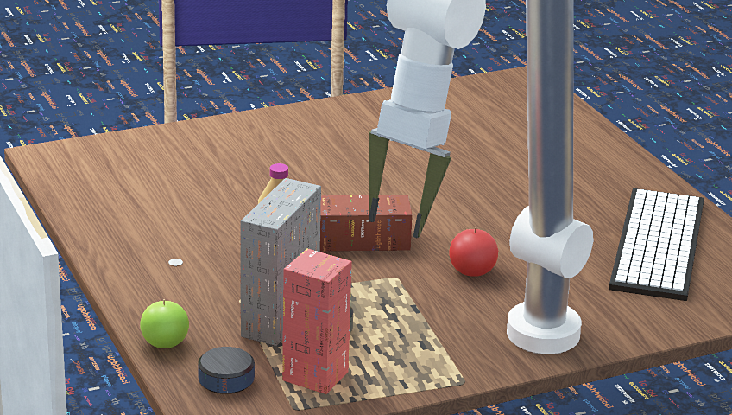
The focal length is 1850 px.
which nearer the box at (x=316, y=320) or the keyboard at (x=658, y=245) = the box
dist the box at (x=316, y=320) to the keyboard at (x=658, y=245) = 75 cm
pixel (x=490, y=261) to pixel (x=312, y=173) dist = 49 cm
